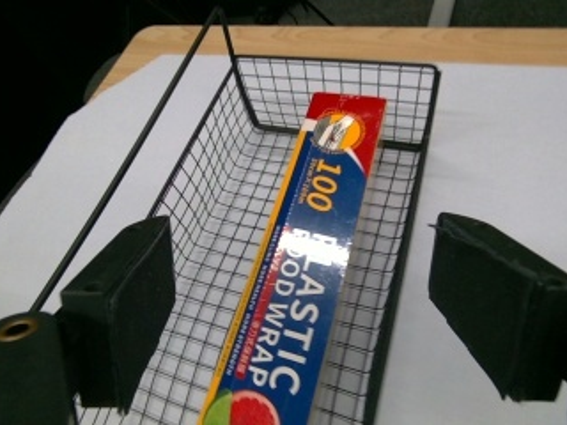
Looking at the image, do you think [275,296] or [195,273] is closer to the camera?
[275,296]

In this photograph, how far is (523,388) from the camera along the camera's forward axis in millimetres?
69

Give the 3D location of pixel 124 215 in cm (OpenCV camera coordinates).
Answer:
(-13.7, 0.2, 32.7)

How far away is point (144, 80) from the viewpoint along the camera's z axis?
420mm

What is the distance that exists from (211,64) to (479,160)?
0.280 m

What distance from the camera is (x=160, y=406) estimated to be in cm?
24.1

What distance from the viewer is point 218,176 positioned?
1.076 feet

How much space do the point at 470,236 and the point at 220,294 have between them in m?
0.215

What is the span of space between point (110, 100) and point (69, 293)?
0.409 meters

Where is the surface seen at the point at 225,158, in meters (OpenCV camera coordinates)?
(-0.051, -0.047, 0.336)

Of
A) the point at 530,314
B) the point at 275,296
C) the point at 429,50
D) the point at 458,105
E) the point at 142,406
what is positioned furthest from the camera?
the point at 429,50

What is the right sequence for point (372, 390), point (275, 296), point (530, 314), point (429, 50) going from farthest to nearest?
point (429, 50), point (275, 296), point (372, 390), point (530, 314)

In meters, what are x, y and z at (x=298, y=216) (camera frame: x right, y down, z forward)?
(0.008, 0.003, 0.224)

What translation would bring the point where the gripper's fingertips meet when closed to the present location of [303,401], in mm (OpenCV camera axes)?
(4, 80, 63)

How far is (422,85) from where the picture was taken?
33.8cm

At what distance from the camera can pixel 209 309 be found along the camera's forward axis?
0.268 metres

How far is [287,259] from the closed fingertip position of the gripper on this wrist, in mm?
100

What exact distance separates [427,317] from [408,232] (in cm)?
8.5

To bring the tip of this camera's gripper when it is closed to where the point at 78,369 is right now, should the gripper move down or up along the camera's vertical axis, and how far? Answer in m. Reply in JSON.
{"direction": "down", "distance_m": 0.019}

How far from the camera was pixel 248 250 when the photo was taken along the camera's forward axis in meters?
0.286

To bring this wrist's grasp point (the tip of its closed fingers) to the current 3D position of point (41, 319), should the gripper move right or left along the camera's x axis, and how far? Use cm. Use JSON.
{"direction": "left", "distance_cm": 4.3}

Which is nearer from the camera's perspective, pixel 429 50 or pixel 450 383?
pixel 450 383

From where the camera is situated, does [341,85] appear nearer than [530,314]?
No

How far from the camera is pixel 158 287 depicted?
0.266ft

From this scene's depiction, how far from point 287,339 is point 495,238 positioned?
131 millimetres

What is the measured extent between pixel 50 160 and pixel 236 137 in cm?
19.7

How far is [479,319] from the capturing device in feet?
0.256
